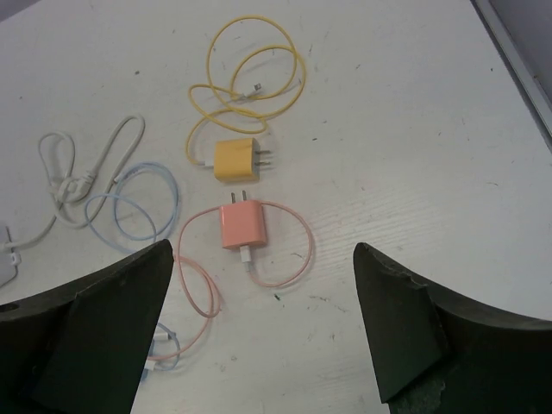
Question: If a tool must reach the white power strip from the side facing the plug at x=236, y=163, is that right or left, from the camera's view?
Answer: right

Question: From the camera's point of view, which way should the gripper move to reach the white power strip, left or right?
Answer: left

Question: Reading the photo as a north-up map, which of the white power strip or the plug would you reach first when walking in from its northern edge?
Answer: the plug

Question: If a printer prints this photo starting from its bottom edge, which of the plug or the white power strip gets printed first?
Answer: the white power strip

